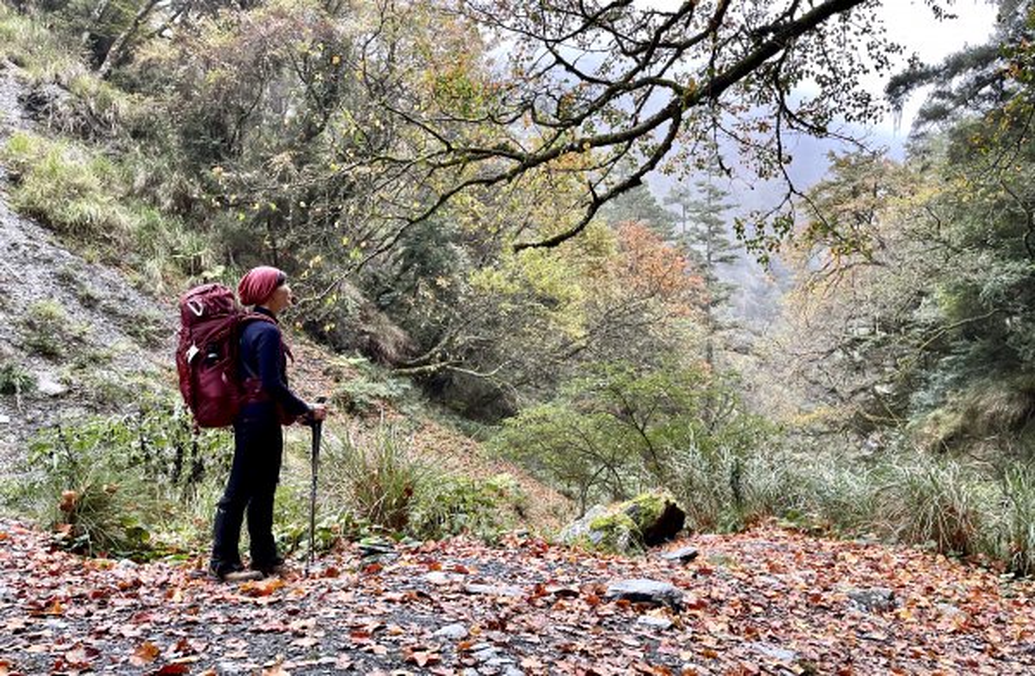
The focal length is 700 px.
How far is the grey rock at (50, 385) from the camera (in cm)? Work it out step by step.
Opposite edges: (37, 376), (63, 395)
True size ≈ 36.4 cm
Size in pixels = √((63 - 37)² + (395 - 376)²) = 32 px
Depth = focal length × true size / size in pixels = 700 × 36.4 / 32 = 796.2 cm
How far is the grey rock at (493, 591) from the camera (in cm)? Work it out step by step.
Opposite edges: (463, 588), (523, 591)
True size ≈ 32.5 cm
Size in pixels = √((523 - 463)² + (591 - 588)²) = 60 px
Depth = focal length × true size / size in pixels = 700 × 32.5 / 60 = 379.2 cm
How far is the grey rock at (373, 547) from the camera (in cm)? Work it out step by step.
Opposite edges: (358, 549), (392, 544)
True size ≈ 23.9 cm
Size in pixels = √((392 - 358)² + (549 - 544)²) = 34 px
Depth = focal length × true size / size in pixels = 700 × 23.9 / 34 = 492.1 cm
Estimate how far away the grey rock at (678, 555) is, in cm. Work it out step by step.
Opposite edges: (664, 558), (697, 548)
True size ≈ 28.5 cm
Size in pixels = √((697 - 664)² + (558 - 548)²) = 34 px
Depth = focal length × true size / size in pixels = 700 × 28.5 / 34 = 586.8 cm
